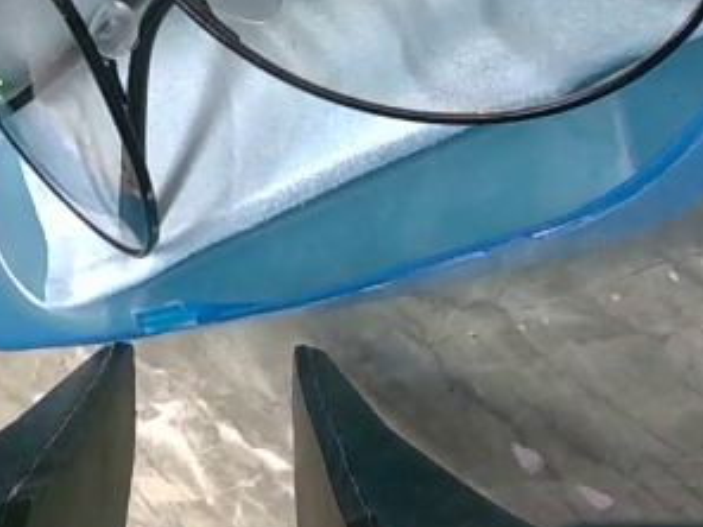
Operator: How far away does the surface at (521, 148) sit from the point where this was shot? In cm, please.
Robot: around 10.7 cm
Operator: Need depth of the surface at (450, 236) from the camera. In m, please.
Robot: around 0.115 m
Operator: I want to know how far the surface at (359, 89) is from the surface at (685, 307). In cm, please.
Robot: around 4.8 cm
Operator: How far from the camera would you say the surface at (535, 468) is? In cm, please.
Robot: around 14.1 cm
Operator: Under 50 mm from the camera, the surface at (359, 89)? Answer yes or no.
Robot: no
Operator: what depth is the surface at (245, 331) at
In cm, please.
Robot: around 17.1 cm
